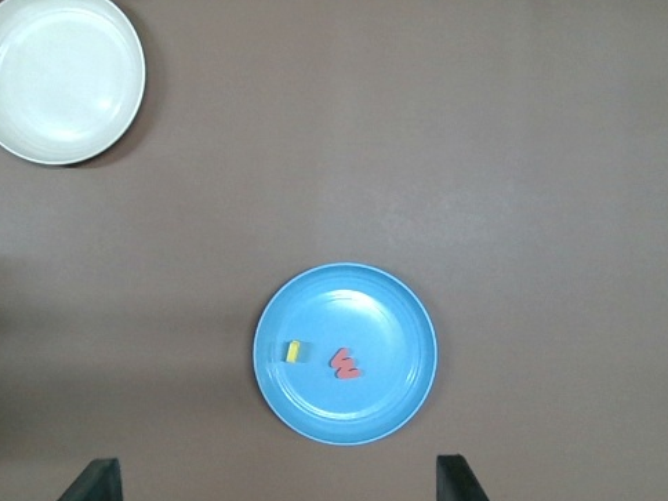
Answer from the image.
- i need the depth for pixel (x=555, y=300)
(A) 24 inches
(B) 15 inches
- A
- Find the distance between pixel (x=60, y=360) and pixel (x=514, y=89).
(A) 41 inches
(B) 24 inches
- B
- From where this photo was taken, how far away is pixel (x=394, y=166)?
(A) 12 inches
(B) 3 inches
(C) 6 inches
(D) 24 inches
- D
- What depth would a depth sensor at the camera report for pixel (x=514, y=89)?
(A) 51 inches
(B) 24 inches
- B
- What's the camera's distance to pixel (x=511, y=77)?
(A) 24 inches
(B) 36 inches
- A
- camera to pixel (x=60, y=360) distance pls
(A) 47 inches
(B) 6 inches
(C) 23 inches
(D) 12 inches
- C
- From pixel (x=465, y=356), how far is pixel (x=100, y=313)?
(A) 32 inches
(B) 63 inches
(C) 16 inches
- C
